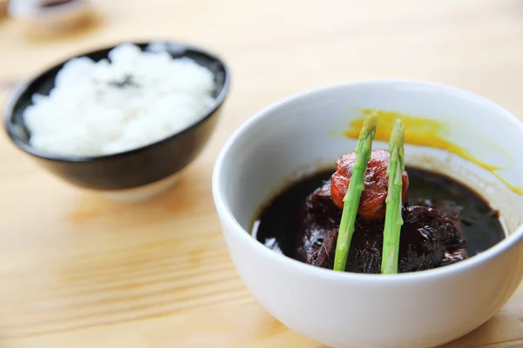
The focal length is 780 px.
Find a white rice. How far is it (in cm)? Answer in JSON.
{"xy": [119, 108], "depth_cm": 43.2}
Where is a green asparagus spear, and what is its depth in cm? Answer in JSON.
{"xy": [355, 192], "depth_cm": 28.7}
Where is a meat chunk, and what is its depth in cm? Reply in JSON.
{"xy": [367, 237], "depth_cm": 29.8}
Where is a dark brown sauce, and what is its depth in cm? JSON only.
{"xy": [418, 189], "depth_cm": 35.2}
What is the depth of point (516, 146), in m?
0.32
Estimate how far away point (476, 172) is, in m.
0.35
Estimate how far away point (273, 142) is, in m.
0.35
